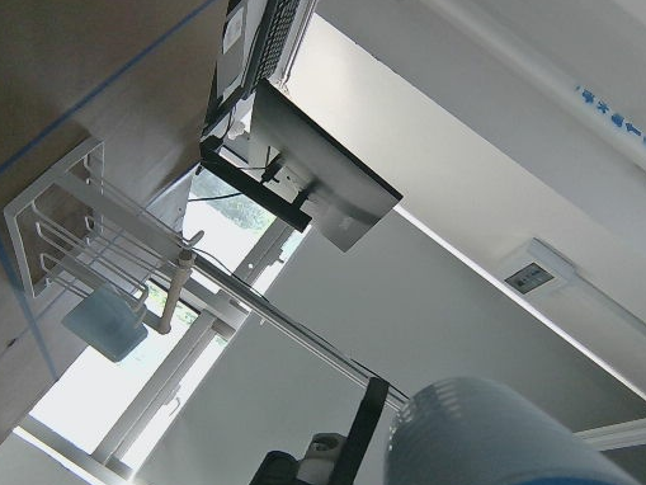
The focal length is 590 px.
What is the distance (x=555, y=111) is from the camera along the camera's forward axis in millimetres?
2461

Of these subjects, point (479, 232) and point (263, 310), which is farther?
point (479, 232)

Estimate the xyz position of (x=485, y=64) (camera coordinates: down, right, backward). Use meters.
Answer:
(-0.740, 0.674, -2.445)

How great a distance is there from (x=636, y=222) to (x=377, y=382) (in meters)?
2.519

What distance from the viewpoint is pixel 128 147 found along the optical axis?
0.794 metres

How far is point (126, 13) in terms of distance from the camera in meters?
0.579

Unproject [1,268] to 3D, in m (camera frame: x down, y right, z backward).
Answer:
(0.030, -0.364, -0.685)

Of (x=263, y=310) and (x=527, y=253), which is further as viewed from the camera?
(x=527, y=253)

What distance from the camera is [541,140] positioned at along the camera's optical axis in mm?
2392

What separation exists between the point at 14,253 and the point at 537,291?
2443 mm

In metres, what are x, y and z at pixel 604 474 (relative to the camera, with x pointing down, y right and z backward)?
(0.070, 0.085, -0.173)

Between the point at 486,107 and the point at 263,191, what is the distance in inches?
57.09

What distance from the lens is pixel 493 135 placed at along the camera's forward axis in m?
2.340

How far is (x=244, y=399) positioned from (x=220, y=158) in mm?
1469

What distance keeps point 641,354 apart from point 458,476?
2.968m

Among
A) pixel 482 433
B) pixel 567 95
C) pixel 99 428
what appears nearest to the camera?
pixel 482 433

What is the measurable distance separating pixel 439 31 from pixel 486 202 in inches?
29.45

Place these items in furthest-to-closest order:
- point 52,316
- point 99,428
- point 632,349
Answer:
point 632,349 → point 99,428 → point 52,316

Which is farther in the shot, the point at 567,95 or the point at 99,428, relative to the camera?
the point at 99,428

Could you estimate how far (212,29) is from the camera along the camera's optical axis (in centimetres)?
78.9

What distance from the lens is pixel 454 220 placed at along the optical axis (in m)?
2.796

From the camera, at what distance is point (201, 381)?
2440mm

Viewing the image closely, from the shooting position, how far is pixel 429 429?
21.1 cm
